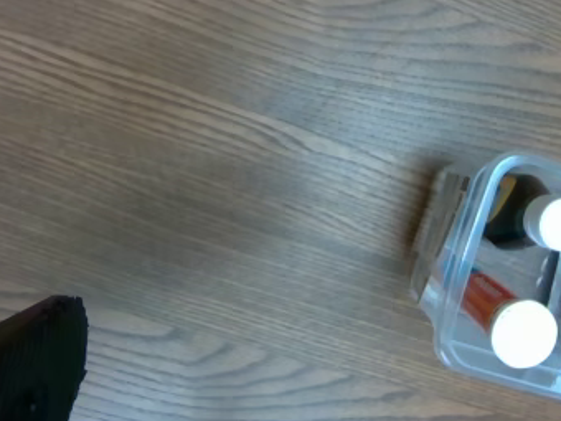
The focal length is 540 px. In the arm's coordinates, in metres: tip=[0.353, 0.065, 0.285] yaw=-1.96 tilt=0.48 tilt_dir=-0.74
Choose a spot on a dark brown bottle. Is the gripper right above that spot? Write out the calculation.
Dark brown bottle: at (523, 187)
Spot straight below the gripper: (267, 182)
Gap right in the picture ~ 0.157 m
Gap up in the picture ~ 0.002 m
Picture right, in the arm's axes = (cos(yaw), sin(yaw)) = (cos(-1.96), sin(-1.96)) = (-0.379, -0.925)
Picture up, in the arm's axes = (-sin(yaw), cos(yaw)) = (0.925, -0.379)
Move = gap right * picture right + gap up * picture up = 0.157 * (-0.379, -0.925) + 0.002 * (0.925, -0.379) = (-0.058, -0.146) m
Goal = tip + move = (0.353, 0.065) + (-0.058, -0.146) = (0.295, -0.081) m
Distance to move = sqrt((-0.058)**2 + (-0.146)**2) = 0.157 m
Lined up (within 0.02 m)? 0.157 >= 0.02, so no
